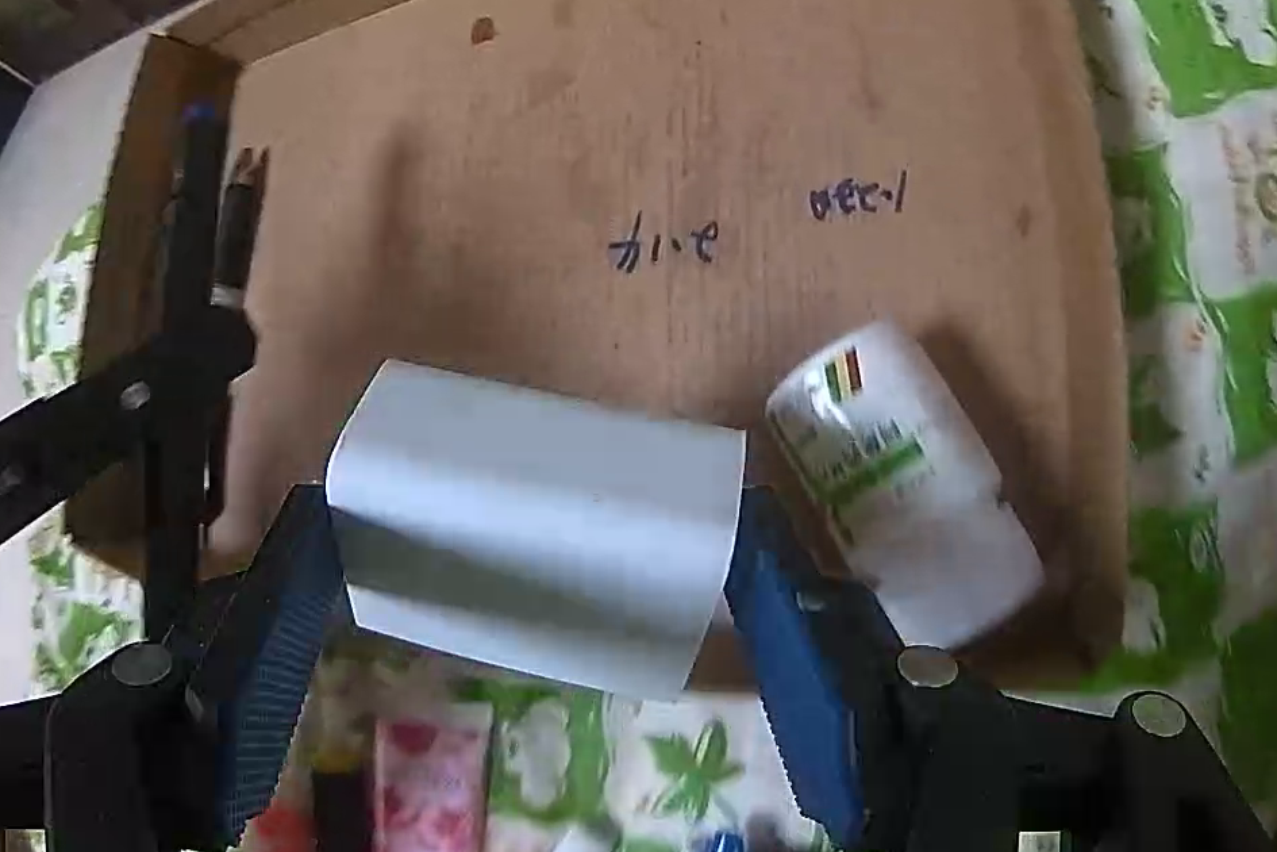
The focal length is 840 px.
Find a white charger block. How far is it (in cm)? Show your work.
Location: (527, 532)
Endpoints: (327, 490), (725, 571)
Size in pixels = √((725 − 327)² + (571 − 490)²) = 406 px
True size ≈ 5.6 cm
Distance from the camera = focal length × true size / size in pixels = 840 × 5.6 / 406 = 11.6 cm
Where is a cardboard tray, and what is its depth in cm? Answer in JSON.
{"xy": [677, 37], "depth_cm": 21.2}
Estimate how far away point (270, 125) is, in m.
0.298
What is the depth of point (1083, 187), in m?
0.122
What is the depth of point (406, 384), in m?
0.125
